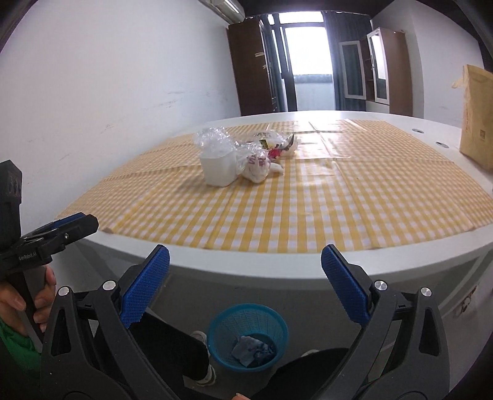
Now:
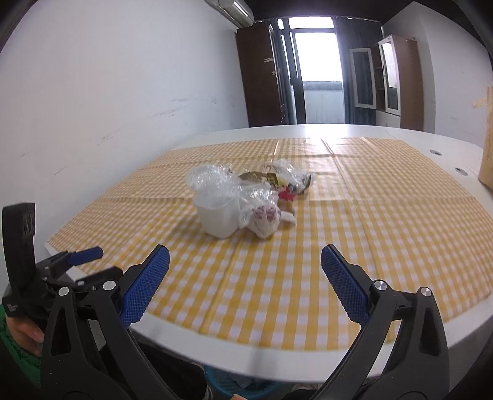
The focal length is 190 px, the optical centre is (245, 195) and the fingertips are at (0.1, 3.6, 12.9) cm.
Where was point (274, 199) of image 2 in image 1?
[264, 153]
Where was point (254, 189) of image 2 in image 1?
[248, 144]
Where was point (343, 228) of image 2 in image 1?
[324, 175]
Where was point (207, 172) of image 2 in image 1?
[210, 131]
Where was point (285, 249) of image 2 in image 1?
[275, 189]
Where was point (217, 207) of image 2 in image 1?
[218, 157]
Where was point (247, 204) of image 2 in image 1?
[242, 156]
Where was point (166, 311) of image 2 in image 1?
[176, 238]
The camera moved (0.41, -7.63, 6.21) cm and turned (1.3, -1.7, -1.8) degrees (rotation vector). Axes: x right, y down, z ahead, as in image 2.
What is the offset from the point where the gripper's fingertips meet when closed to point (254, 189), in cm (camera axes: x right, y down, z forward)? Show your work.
Same point in image 1: (248, 144)
Lens distortion: small
Corrected for the turn = (248, 144) rotated by (-1.3, 1.7, 1.8) degrees = (255, 149)
Parallax in y = 149 - 189 = -40 px
Pixels from centre = 149 - 195 = -46 px
Depth = (focal length * move down - pixels from centre * move ahead) / parallax = (190 * (-7.63) - (-46) * 6.21) / (-40) = (-1449.7 - (-285.66)) / (-40) = -1164.04 / (-40) = 29.1 cm
Right of the camera ≈ 1.5 cm
Down from the camera ≈ -1.0 cm
Offset = (right, down, depth) - fingertips = (1.5, -1.0, 29.1) - (0.1, 3.6, 12.9) = (1.4, -4.6, 16.2) cm
Is that point where the fingertips would close? no
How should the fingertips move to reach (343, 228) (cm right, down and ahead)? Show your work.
Same point in image 1: (324, 175)
Lens distortion: too large to triangulate
Estimated depth ≈ 26.0 cm
Right of the camera ≈ 15.1 cm
Down from the camera ≈ 5.2 cm
Offset = (right, down, depth) - fingertips = (15.1, 5.2, 26.0) - (0.1, 3.6, 12.9) = (15.0, 1.6, 13.1) cm
Is that point where the fingertips would close? no
